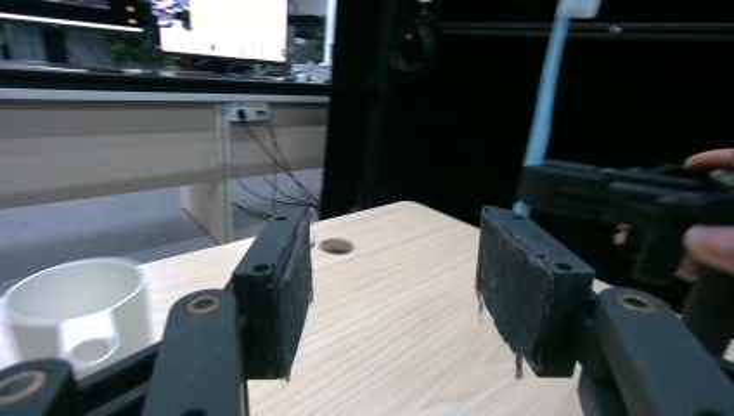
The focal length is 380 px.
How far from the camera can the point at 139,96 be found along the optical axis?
1223 millimetres

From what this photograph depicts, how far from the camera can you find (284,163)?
1871 mm

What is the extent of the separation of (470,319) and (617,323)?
37.7cm

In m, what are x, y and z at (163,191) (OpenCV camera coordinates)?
(-1.295, -0.107, 2.382)

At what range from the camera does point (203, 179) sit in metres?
1.65

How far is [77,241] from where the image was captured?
1.73 m

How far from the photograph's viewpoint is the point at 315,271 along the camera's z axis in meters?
0.48

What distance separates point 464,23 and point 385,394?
4.123 ft

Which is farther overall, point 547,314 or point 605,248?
point 605,248

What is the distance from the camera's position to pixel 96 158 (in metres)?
1.34

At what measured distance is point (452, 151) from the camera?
1.37 meters

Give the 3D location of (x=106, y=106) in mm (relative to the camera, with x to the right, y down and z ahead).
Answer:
(-909, -354, 1300)

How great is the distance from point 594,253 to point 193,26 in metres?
1.82

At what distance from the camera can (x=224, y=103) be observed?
5.114ft

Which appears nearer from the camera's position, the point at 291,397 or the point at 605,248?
the point at 291,397

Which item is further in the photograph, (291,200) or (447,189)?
(291,200)

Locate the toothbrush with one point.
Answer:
[544,96]

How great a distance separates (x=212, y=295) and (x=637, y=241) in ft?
0.67
